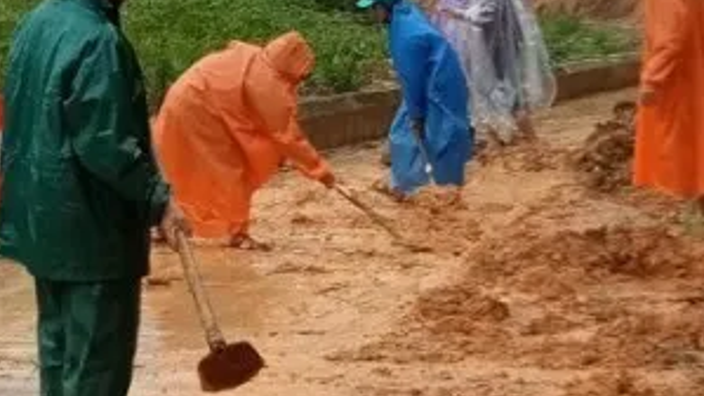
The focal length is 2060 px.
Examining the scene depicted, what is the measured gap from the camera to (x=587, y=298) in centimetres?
875

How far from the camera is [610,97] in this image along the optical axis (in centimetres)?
1812

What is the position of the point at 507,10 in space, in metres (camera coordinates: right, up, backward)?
(1.09, 1.31, -14.37)

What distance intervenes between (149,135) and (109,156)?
0.85 ft

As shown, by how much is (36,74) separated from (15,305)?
3.51 m

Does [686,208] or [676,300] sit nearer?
[676,300]

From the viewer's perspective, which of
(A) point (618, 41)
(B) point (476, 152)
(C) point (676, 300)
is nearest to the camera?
(C) point (676, 300)

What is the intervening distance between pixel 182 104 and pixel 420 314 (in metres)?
2.43

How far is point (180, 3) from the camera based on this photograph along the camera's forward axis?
16.3m

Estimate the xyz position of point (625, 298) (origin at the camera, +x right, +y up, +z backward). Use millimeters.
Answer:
(1165, -427, -8745)

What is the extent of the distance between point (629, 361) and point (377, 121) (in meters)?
8.23

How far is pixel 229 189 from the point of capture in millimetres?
10427

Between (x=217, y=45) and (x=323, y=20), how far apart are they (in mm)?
2787

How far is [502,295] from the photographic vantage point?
889 cm

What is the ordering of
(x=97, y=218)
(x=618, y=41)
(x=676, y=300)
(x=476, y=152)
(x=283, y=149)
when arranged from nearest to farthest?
(x=97, y=218) → (x=676, y=300) → (x=283, y=149) → (x=476, y=152) → (x=618, y=41)

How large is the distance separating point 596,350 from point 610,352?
7 centimetres

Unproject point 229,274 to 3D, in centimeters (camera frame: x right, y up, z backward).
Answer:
(-59, -37, -996)

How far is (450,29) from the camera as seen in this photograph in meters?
14.2

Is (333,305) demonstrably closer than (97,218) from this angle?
No

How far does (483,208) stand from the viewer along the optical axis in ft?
38.7

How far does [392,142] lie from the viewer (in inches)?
483

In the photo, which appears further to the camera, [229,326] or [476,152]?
[476,152]

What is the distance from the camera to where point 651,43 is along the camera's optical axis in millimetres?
10778
